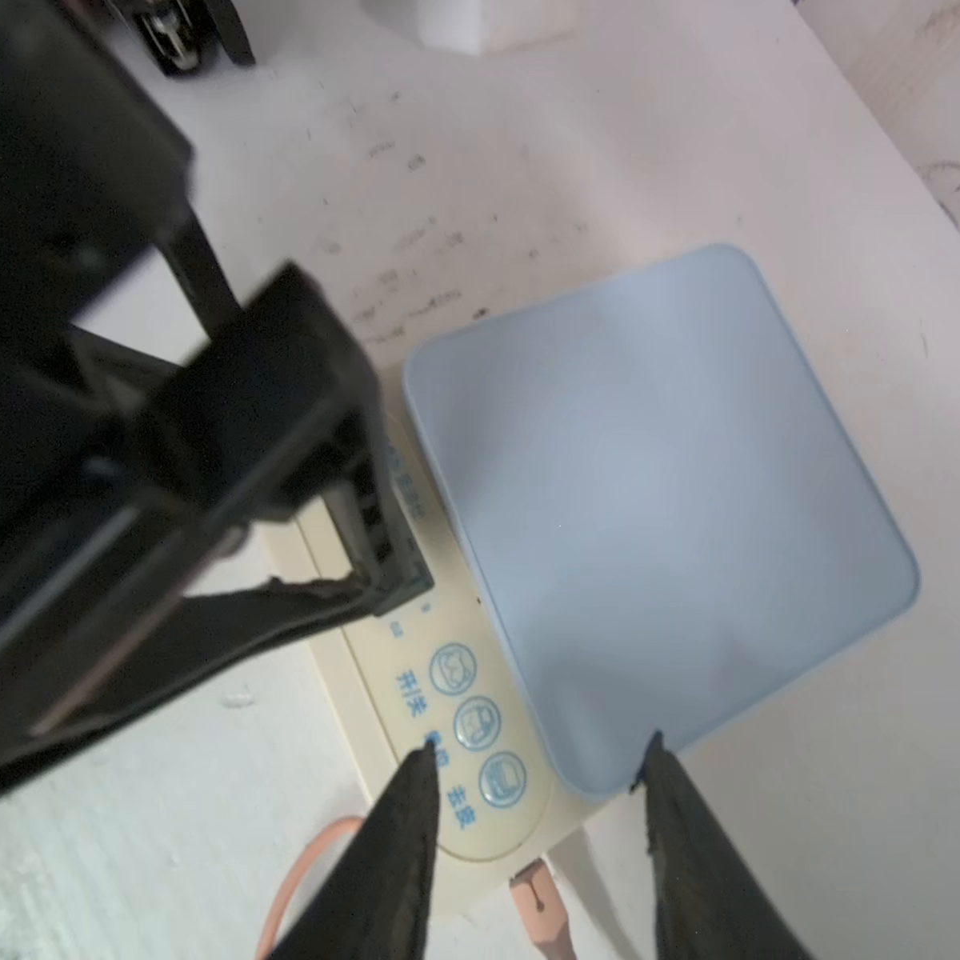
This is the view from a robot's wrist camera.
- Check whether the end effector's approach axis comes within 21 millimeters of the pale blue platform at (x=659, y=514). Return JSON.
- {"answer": false}
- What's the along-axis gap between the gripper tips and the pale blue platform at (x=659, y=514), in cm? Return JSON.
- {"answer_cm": 7.2}
